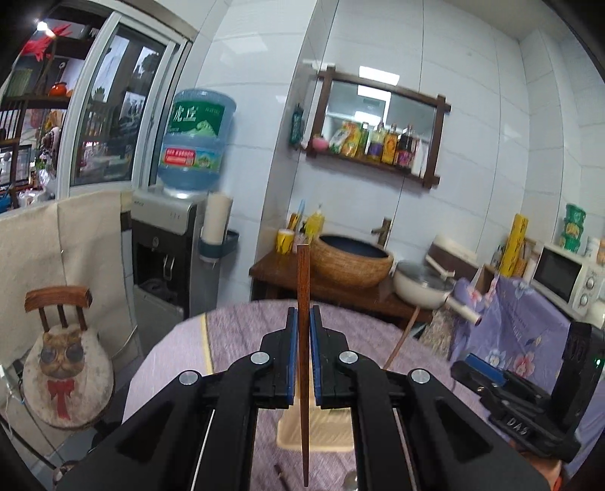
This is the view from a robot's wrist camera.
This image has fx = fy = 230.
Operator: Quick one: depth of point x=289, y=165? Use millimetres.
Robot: 1096mm
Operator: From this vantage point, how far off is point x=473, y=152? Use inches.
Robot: 39.2in
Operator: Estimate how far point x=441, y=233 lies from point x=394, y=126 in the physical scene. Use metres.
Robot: 0.655m
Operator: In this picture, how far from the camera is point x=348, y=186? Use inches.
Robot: 47.6in
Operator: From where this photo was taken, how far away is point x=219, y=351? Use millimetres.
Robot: 451mm
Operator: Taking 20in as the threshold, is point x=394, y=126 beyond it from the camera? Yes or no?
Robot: yes
